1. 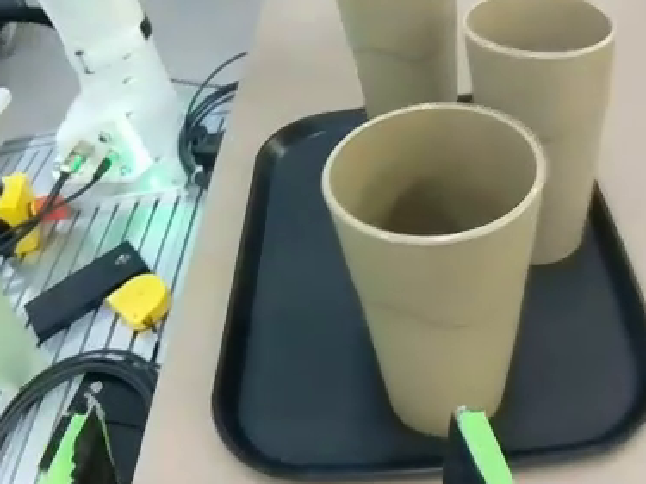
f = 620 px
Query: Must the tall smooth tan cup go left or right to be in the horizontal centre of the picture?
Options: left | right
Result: left
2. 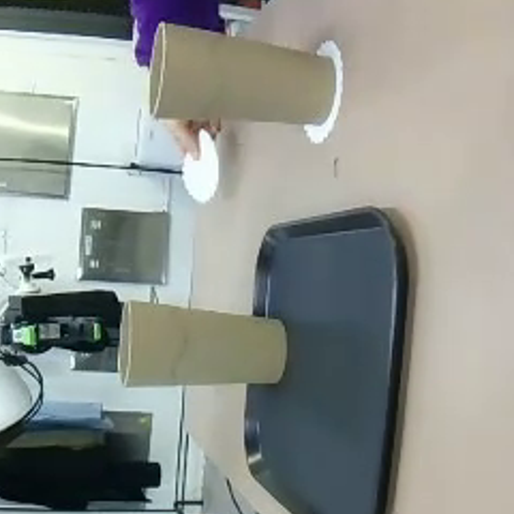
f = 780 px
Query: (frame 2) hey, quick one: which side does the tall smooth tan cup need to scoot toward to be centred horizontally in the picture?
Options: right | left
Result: right
